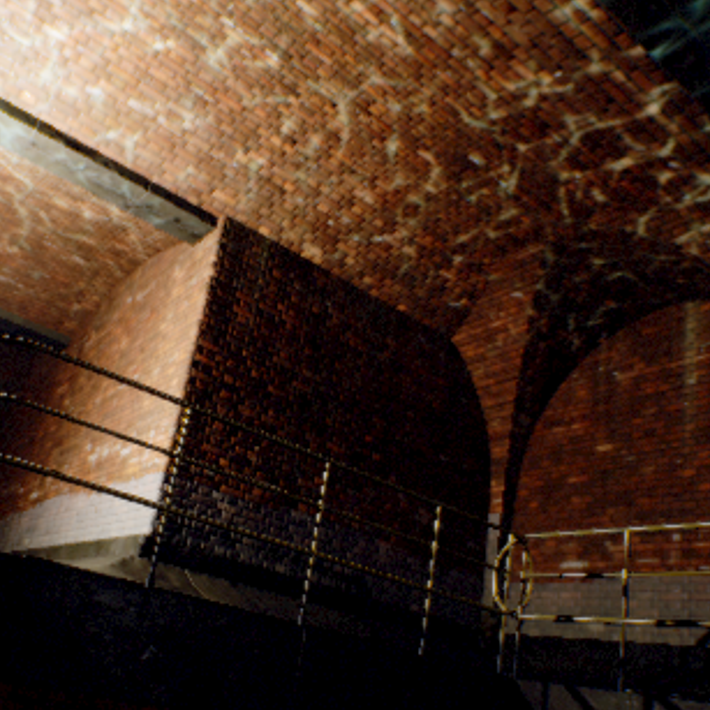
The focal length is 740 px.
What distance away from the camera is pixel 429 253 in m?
9.12

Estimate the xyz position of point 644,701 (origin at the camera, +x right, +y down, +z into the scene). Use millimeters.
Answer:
(2127, 2597, 5487)

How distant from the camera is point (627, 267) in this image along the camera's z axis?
9.05 metres

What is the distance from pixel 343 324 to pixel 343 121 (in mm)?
2598

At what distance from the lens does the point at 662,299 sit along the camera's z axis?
9.56 meters

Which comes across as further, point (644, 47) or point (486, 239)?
point (486, 239)

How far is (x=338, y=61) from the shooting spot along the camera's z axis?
22.5 ft

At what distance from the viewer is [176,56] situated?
22.8 feet

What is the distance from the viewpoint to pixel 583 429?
9839mm

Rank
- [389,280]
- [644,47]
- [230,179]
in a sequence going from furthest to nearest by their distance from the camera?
[389,280] → [230,179] → [644,47]

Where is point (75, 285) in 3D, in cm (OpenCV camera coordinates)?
(-430, -103, 1110)

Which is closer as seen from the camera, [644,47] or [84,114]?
[644,47]

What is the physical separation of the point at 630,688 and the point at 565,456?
3.75 m

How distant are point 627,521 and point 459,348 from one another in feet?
10.4

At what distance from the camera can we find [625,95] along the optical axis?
6.57 metres

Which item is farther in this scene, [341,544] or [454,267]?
[454,267]

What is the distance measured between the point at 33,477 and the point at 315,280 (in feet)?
18.4

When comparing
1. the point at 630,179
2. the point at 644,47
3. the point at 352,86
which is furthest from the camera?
the point at 630,179

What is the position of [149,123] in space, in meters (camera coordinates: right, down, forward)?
(-2.09, -2.27, 7.54)

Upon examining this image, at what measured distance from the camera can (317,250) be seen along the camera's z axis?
9047mm

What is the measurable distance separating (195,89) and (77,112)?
1243 mm

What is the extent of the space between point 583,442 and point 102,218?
22.0ft

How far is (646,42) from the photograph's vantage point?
5803mm
